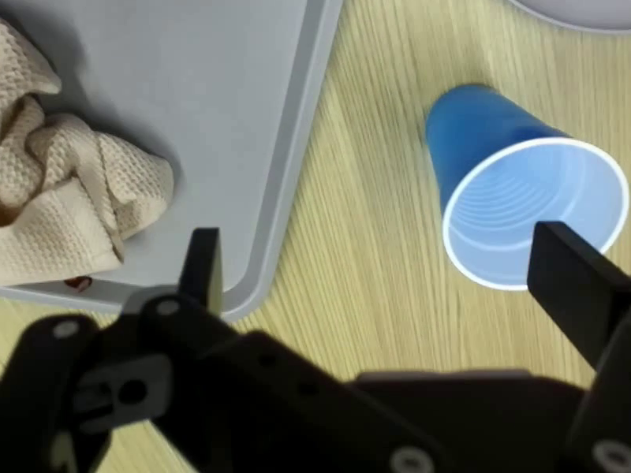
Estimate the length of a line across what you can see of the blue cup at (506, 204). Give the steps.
Real span ≈ 8.9 cm
Opposite edges: (467, 276), (550, 126)
Span in the image = √((550 − 467)² + (276 − 126)²) = 171 px
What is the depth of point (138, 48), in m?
0.37
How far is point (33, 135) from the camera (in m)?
0.36
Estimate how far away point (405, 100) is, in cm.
38.8
